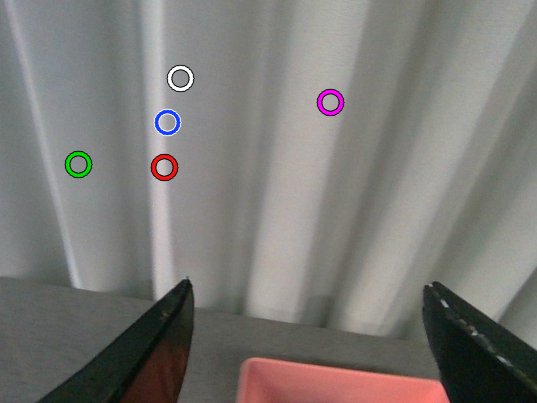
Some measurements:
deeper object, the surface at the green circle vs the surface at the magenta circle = the surface at the green circle
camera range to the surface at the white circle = 39.3cm
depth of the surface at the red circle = 45.0cm
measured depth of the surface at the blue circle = 41.7cm
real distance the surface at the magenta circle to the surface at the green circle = 33.9cm
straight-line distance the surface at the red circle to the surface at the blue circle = 6.1cm
